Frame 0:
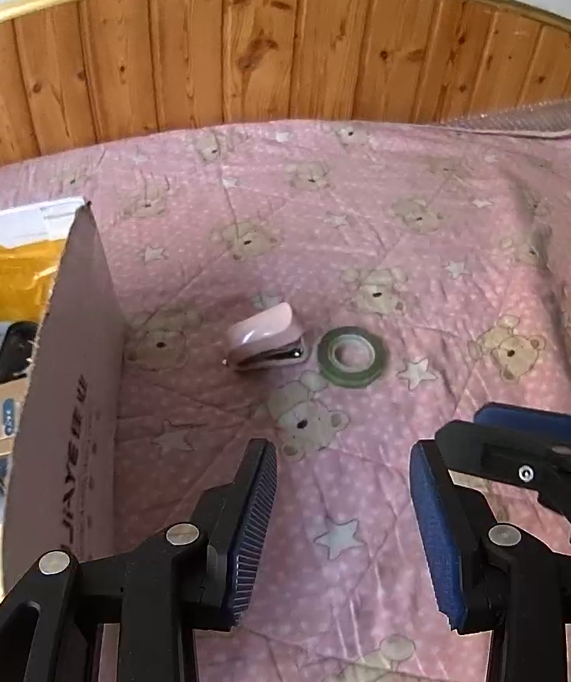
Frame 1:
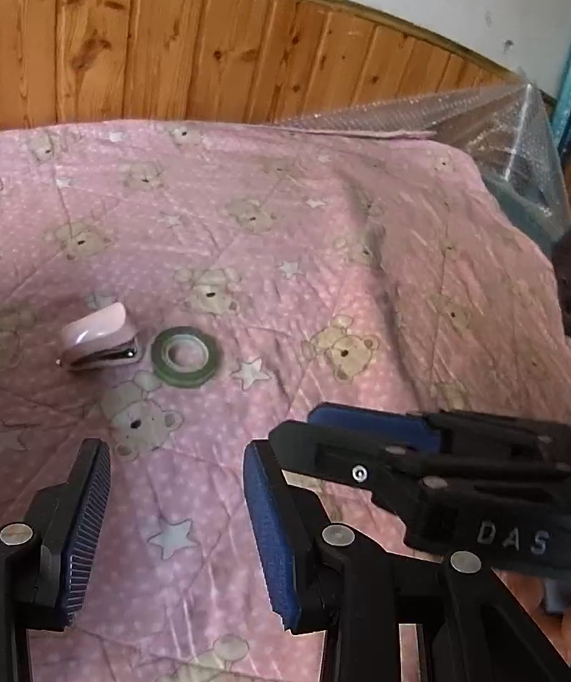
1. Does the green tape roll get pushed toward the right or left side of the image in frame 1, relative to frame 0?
left
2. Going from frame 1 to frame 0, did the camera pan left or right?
left
